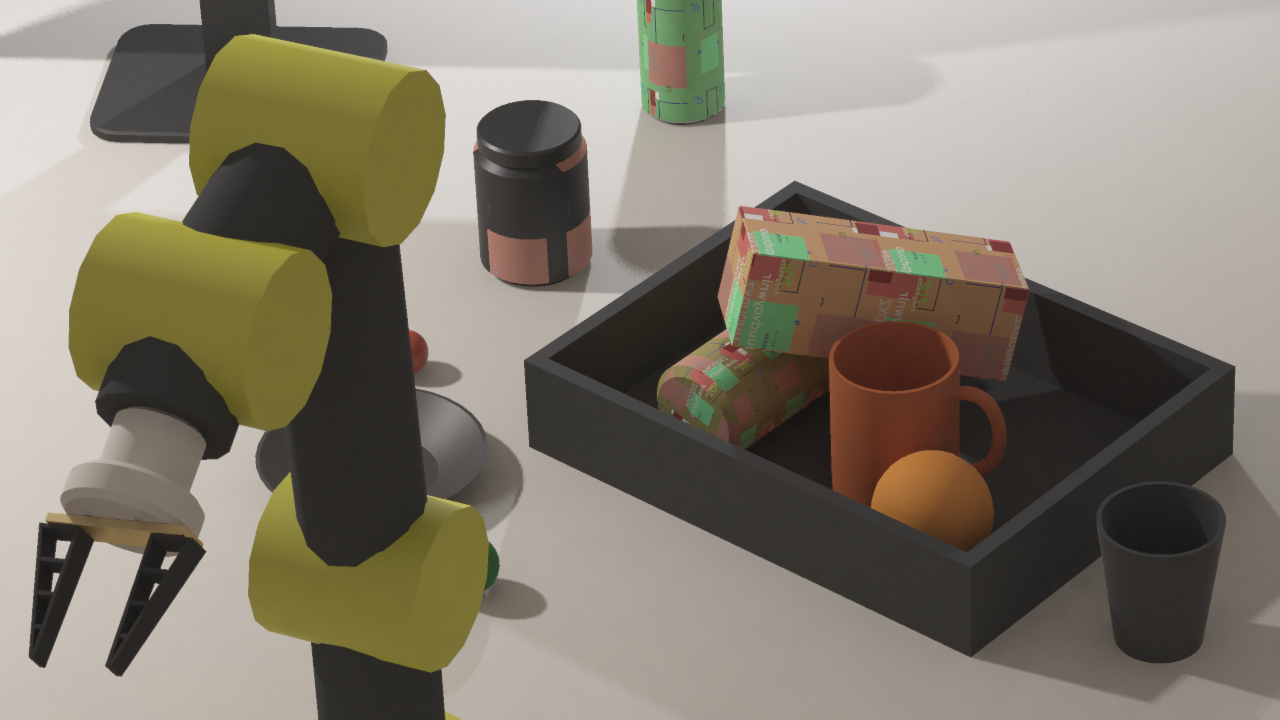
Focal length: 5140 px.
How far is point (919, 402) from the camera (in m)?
3.523
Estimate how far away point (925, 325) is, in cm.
358.3
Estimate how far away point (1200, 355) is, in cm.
360.4
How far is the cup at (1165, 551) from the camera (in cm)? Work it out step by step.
Physical size ≈ 12.0 cm
Endpoints: (1155, 481), (1182, 659)
Size in the image = √((1182 − 1155)² + (659 − 481)²) = 180 px
Depth = focal length × physical size ÷ size in the image = 5140 × 12.0 ÷ 180 = 342.7 cm
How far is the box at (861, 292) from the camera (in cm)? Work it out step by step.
Physical size ≈ 21.2 cm
Endpoints: (723, 274), (1022, 314)
Size in the image = √((1022 − 723)² + (314 − 274)²) = 302 px
Depth = focal length × physical size ÷ size in the image = 5140 × 21.2 ÷ 302 = 360.8 cm
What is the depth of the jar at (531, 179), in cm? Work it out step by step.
Physical size ≈ 13.9 cm
Endpoints: (526, 100), (539, 285)
Size in the image = √((539 − 526)² + (285 − 100)²) = 185 px
Depth = focal length × physical size ÷ size in the image = 5140 × 13.9 ÷ 185 = 386.2 cm
